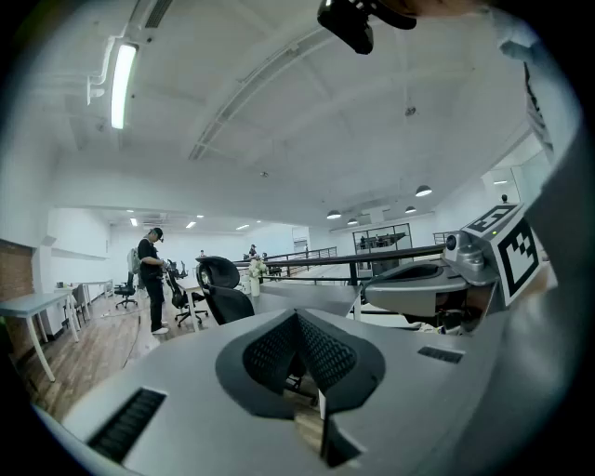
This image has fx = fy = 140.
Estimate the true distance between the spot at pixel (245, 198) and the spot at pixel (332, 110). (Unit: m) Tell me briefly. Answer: It's about 2.81 metres.
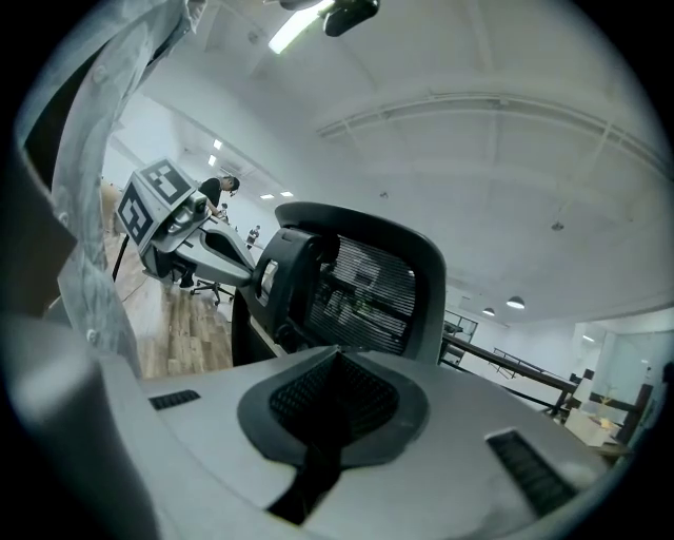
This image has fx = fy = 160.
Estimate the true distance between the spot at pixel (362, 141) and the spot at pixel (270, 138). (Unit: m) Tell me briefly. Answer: It's about 1.58 metres.
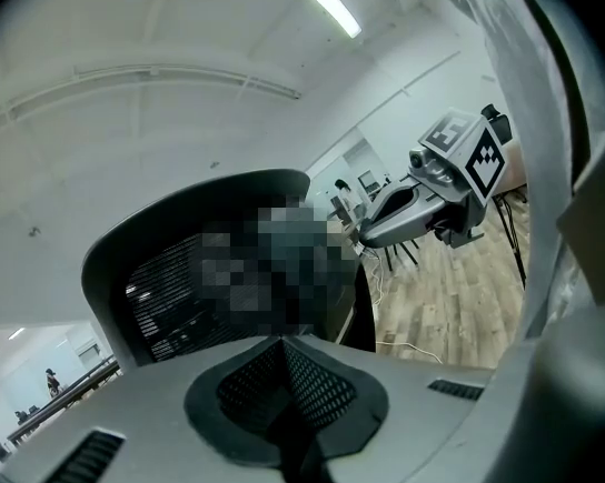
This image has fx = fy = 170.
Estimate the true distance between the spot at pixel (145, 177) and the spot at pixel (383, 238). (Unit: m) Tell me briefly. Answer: It's about 3.79 metres.
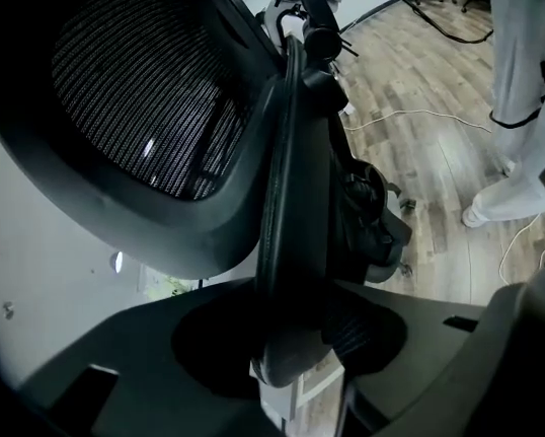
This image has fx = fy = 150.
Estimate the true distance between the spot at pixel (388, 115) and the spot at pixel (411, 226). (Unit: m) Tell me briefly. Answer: It's about 0.88 metres.
